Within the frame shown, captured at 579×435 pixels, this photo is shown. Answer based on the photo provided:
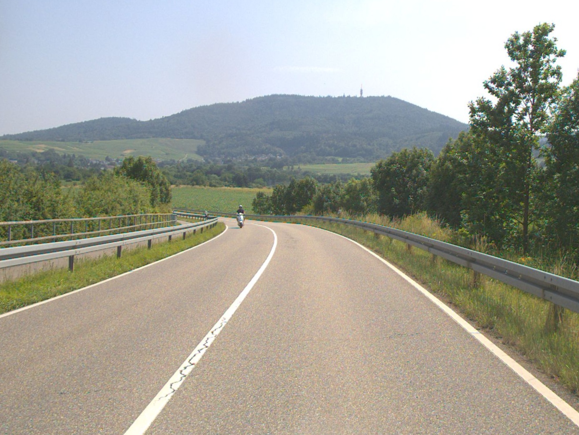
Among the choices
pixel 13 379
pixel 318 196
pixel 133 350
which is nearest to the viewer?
pixel 13 379

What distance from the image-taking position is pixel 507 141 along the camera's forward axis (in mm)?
18388

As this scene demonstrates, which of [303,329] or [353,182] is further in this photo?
[353,182]

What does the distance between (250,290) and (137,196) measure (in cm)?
3250

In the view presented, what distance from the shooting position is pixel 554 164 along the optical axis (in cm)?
1763

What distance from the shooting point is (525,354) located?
699 centimetres

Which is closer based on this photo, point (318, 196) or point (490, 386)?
point (490, 386)

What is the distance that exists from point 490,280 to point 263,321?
16.6ft

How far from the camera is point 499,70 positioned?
2054 centimetres

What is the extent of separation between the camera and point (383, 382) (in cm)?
603

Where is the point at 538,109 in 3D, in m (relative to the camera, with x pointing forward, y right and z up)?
(20.19, 7.28, 3.00)

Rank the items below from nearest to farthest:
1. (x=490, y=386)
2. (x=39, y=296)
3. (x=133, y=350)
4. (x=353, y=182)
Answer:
(x=490, y=386), (x=133, y=350), (x=39, y=296), (x=353, y=182)

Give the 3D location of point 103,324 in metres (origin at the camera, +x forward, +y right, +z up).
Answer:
(9.09, -2.32, -1.27)

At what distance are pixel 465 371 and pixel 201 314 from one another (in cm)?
457

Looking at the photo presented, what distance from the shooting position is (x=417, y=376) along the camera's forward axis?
20.3 ft

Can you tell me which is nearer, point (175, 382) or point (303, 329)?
point (175, 382)

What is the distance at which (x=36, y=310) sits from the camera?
10.5 meters

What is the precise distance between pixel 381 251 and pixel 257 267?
5966 millimetres

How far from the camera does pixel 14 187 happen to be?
2606cm

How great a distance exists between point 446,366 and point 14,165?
22.6 m

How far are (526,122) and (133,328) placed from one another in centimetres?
1533

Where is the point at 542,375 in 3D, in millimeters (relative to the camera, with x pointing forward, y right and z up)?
(6149, 2239, -1331)

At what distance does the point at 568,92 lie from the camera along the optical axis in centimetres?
1822
